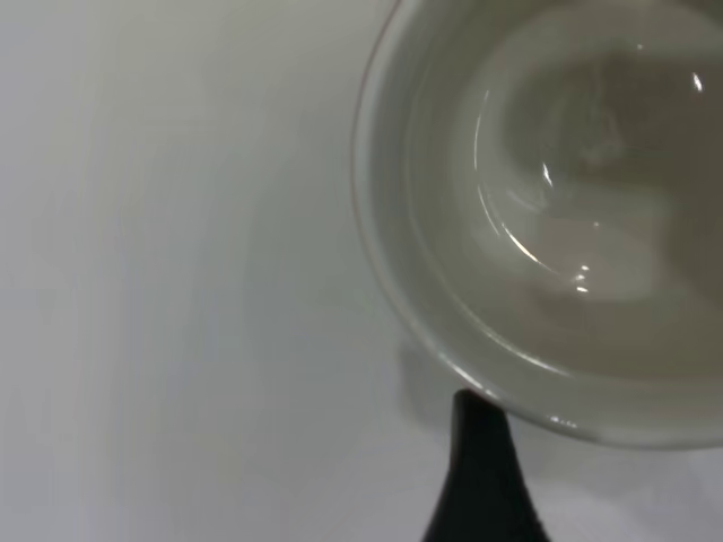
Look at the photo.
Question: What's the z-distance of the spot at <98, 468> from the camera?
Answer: About 10.3 in

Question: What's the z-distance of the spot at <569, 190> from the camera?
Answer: About 7.2 in

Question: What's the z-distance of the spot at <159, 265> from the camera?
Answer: About 9.2 in

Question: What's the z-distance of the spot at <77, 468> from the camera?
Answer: About 10.5 in

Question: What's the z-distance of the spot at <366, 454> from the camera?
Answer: About 8.8 in

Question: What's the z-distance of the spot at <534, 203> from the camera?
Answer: About 7.3 in

